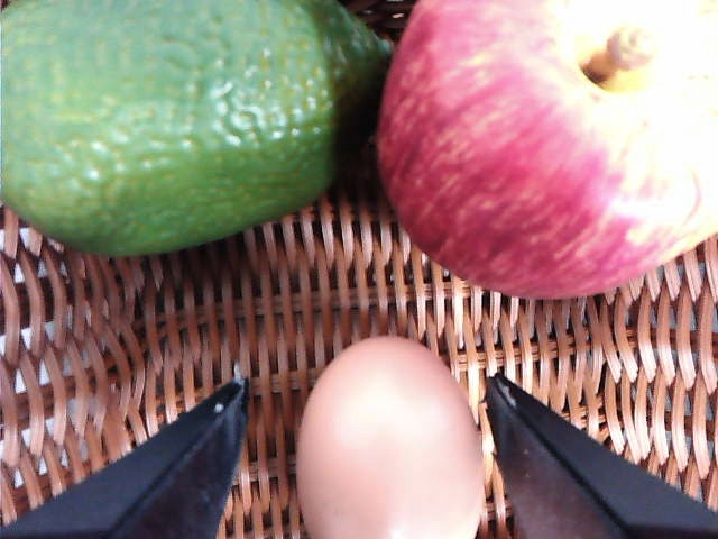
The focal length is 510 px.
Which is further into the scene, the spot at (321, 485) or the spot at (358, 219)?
That would be the spot at (358, 219).
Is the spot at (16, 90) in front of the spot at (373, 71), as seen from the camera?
yes
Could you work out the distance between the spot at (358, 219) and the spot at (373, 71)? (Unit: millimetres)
About 45 mm, straight-line.
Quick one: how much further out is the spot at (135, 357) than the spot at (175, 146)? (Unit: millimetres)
My estimate is 47 mm.
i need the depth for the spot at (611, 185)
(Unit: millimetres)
It's about 73 mm away.
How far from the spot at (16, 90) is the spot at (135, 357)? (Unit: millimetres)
~75 mm
